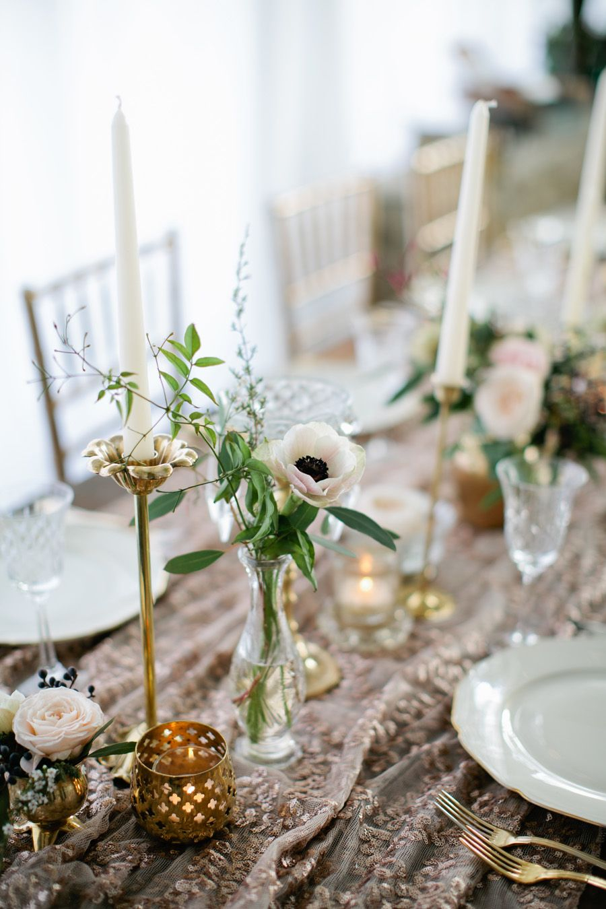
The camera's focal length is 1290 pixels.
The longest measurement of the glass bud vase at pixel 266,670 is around 14.5 cm.
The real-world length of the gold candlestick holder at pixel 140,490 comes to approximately 22.0 cm.
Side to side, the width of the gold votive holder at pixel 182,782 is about 6.8 cm.
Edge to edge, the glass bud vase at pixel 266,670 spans 5.2 cm.
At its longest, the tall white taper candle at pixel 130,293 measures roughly 22.4 cm.
